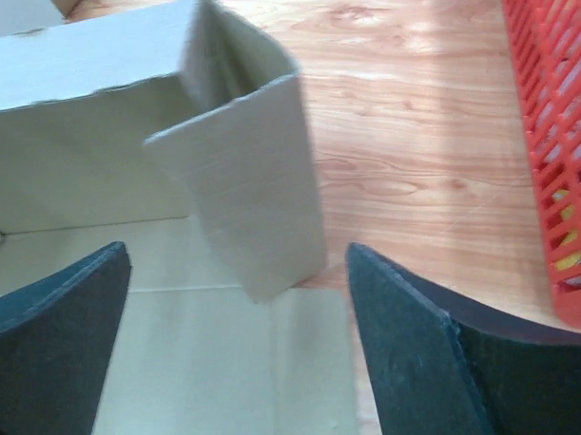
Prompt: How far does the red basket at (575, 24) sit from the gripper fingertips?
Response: about 25.7 cm

